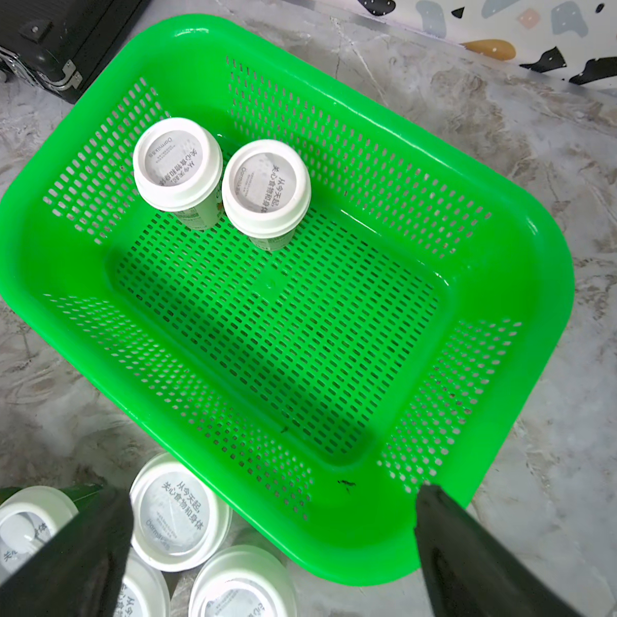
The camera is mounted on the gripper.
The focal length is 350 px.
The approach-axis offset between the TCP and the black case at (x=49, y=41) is 346 millimeters.
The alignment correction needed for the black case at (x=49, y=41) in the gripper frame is 223 millimeters left and 153 millimeters up.
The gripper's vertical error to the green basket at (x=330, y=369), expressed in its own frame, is 98 millimeters down.
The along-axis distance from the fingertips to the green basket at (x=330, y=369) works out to 193 millimeters.
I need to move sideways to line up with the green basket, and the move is 49 millimeters right.
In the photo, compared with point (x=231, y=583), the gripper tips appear higher.
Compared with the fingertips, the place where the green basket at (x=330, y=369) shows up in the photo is higher.
